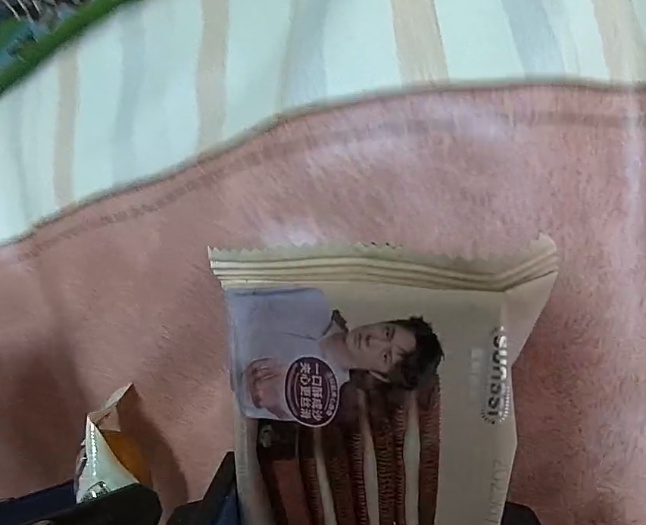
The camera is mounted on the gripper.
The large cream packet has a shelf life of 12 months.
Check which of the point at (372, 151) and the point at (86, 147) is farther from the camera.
The point at (86, 147).
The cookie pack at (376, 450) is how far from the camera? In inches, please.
~3 inches.
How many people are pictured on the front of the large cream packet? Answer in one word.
One
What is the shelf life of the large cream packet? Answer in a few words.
12 months
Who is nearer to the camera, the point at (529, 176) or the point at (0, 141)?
The point at (529, 176).
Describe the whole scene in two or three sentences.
A large cream snack packet with printed artwork and brown sticks on its front lies on a soft pink cloth. To its left is a smaller wrapped item with an orange-yellow part, and dark gripper parts show along the bottom edge. Behind the pink cloth is a pale striped fabric, with something green-edged in the top left corner.
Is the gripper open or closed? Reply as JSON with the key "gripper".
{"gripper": "open"}
